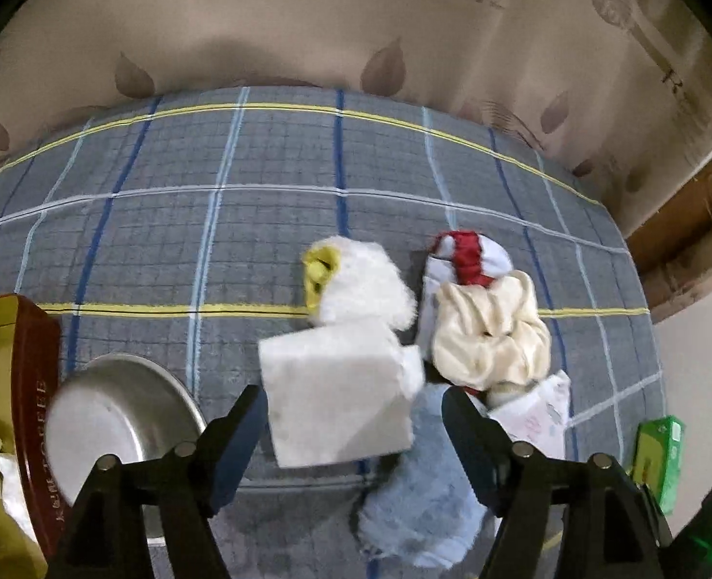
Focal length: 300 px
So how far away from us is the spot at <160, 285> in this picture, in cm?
Approximately 17.5 centimetres
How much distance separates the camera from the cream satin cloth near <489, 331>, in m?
Approximately 0.164 metres
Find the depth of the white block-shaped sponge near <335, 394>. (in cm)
Approximately 13.8 centimetres
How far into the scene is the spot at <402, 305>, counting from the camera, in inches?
Approximately 6.8 inches
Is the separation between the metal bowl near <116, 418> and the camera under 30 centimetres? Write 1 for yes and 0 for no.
1
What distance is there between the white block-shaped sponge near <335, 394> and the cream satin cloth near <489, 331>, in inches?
Approximately 3.8 inches
